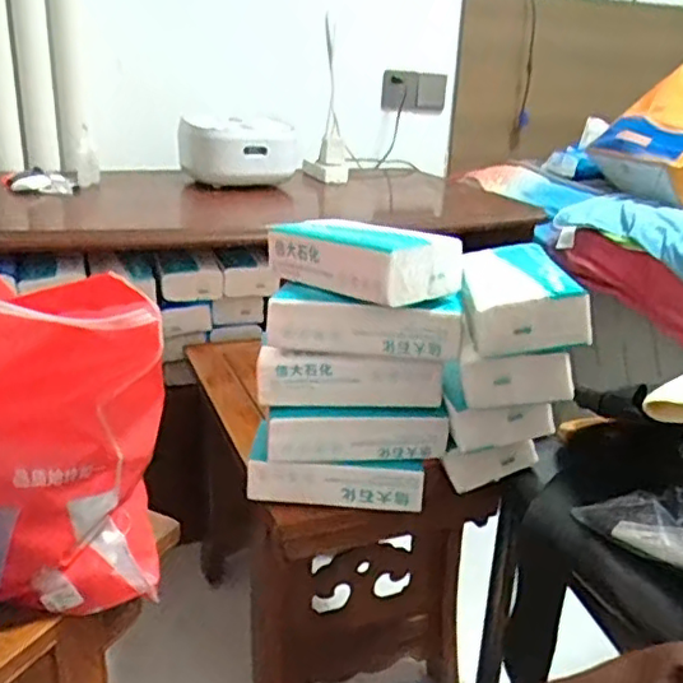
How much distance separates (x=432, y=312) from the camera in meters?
0.630

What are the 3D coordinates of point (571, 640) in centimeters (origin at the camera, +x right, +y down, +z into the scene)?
(25.9, 33.6, 80.7)

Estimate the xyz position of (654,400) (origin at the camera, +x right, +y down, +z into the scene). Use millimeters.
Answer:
(261, 49, 598)

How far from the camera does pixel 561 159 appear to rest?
1.635 meters

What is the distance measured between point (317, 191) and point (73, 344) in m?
1.024

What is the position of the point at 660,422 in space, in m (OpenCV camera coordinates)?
(0.268, 0.068, 0.602)

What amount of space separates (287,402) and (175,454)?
570mm

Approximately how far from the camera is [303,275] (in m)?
0.672

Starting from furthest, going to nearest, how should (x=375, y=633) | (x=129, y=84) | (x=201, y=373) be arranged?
(x=129, y=84) → (x=201, y=373) → (x=375, y=633)

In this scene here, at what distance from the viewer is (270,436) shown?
687 mm

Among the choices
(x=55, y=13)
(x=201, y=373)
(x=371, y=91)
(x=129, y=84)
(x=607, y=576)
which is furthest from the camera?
(x=129, y=84)

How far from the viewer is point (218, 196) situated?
1339mm

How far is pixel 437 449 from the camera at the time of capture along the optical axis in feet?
2.299

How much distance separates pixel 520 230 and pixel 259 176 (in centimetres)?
50.2

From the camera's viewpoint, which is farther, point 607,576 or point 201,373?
point 201,373

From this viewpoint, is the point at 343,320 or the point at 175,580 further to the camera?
the point at 175,580

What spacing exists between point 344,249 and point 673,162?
106.1 centimetres

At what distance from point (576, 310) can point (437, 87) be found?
1.296 m

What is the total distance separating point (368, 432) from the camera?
0.687 metres

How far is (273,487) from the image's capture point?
71.0 centimetres

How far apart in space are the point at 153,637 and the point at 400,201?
42.49 inches

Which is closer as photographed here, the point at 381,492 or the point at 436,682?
the point at 381,492

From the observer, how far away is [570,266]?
1.399m
